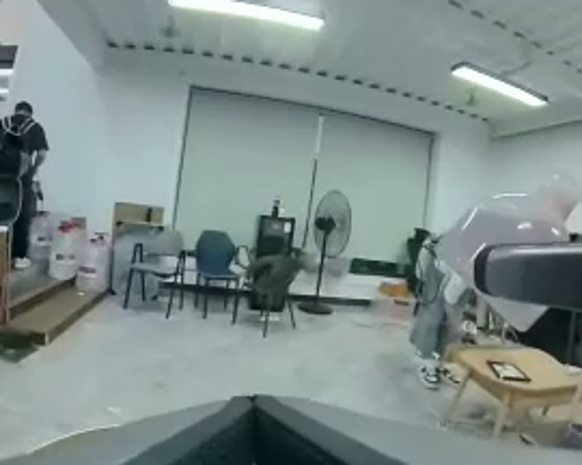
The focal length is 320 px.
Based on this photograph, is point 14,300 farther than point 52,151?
No

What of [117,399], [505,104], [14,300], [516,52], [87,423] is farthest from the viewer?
[505,104]

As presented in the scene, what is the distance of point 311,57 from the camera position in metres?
3.380

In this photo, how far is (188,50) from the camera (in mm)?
3374

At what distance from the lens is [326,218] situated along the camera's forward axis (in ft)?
12.256

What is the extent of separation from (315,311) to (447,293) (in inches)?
73.22

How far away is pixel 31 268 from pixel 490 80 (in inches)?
180.70

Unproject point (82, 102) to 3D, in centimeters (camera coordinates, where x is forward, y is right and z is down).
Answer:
(326.6, -246.4, -159.3)

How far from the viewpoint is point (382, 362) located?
2444mm

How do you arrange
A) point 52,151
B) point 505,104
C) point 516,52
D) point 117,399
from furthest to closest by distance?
point 505,104
point 52,151
point 516,52
point 117,399

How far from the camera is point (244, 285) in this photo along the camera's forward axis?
3.364 metres

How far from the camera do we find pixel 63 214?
3292mm

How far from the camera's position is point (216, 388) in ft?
5.638

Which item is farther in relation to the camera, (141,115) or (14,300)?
(141,115)

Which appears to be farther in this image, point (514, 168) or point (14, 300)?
point (514, 168)

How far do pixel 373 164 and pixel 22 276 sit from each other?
13.749 ft

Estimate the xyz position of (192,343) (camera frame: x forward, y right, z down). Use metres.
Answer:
(2.286, -0.719, 0.839)

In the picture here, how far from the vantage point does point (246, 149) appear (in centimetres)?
389.7

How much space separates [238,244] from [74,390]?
2.735m

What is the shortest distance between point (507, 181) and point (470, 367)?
12.734 ft

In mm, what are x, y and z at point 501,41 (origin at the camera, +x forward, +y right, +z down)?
(2286, 1783, -1557)

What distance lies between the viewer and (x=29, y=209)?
8.165ft

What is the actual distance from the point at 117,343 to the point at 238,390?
0.948 meters
